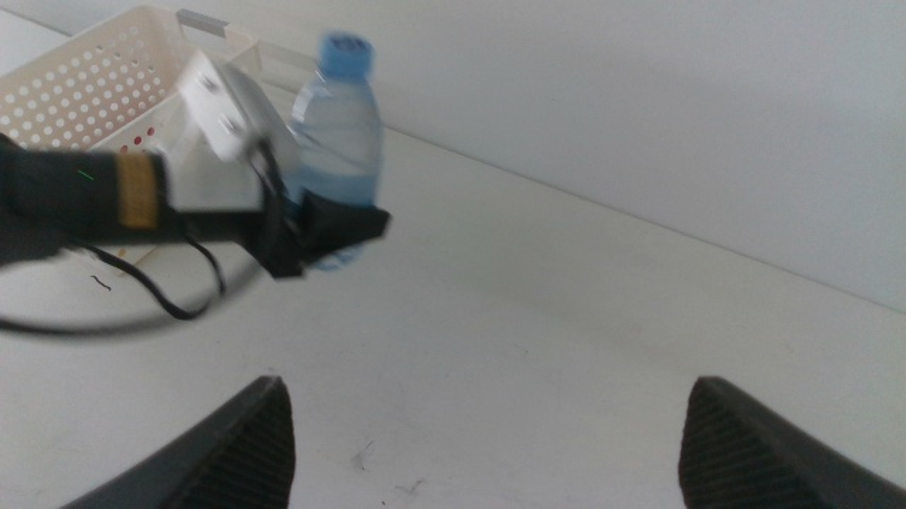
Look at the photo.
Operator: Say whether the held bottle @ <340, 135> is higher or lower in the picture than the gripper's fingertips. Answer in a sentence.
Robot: The held bottle @ <340, 135> is higher in the picture.
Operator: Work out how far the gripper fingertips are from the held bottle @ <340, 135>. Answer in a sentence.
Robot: From the end effector fingertips to the held bottle @ <340, 135> it is 29.3 cm.
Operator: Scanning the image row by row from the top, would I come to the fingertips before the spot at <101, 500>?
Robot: Yes.
